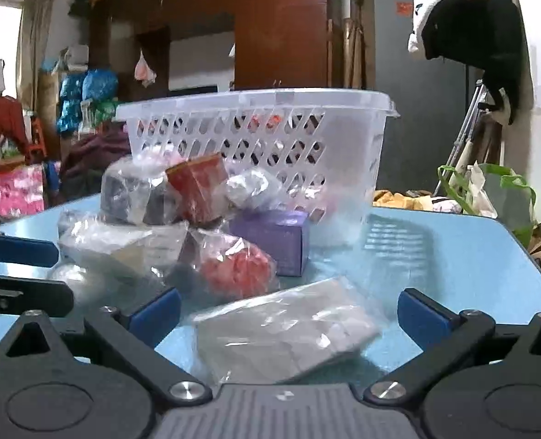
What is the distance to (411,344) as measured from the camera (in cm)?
15.8

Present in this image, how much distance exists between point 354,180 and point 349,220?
1.39 inches

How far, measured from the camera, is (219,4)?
249.4cm

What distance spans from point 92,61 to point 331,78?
269.7 centimetres

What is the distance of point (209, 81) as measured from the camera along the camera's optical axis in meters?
3.22

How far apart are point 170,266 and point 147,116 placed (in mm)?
186

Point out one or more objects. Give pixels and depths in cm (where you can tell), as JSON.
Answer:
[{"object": "purple box", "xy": [276, 233], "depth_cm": 23.1}, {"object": "red box", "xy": [198, 183], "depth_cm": 23.9}, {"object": "clear plastic basket", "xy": [258, 123]}, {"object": "flat clear packet", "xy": [285, 330]}, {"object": "blue table", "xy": [455, 252], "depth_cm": 26.9}]

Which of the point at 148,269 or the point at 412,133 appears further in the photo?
the point at 412,133

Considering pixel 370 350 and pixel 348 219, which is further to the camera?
pixel 348 219

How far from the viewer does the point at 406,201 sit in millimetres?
1123

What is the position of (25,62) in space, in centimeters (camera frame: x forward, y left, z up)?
(280.3, 278.2, 172.7)

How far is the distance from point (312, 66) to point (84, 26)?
3040 millimetres

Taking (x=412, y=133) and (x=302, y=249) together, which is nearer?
(x=302, y=249)

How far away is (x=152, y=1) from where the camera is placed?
2.71m

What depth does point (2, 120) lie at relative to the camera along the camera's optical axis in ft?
7.65

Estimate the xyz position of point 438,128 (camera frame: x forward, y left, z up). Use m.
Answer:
(2.427, -1.335, 0.730)

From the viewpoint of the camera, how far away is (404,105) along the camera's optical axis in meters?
2.48

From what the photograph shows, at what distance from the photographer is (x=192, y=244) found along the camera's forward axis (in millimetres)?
198
